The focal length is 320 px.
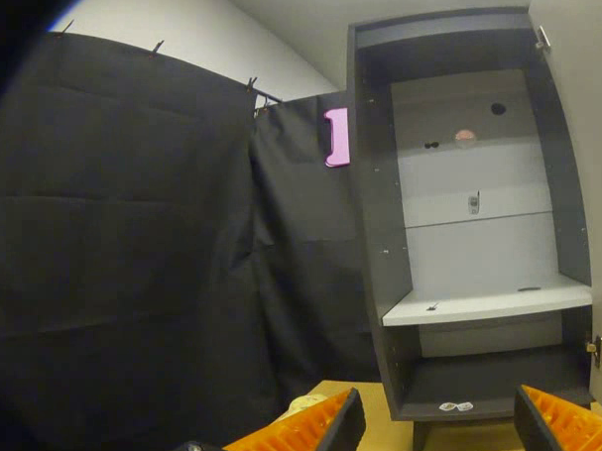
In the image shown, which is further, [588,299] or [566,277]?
[566,277]

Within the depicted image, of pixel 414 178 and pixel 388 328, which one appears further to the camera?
pixel 414 178

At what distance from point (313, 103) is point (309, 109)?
0.02 m

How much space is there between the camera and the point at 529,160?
237mm

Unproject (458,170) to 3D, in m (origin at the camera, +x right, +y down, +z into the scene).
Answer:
(0.140, -0.061, 0.270)

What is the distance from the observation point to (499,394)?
0.537 ft

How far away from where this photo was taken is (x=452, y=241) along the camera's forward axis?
26.6cm

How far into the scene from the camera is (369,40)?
22.3cm

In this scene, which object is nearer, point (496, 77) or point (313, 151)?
point (496, 77)

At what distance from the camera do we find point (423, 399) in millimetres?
186

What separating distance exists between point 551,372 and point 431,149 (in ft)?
0.83

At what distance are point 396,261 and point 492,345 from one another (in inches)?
5.05

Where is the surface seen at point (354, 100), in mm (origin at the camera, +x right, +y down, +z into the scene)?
(29, -100, 212)

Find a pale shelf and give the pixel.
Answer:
(488,302)

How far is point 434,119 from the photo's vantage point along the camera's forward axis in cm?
28.5

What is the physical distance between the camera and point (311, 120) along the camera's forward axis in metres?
0.57

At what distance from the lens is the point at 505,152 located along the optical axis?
249 millimetres

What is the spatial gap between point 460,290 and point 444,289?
0.01 meters
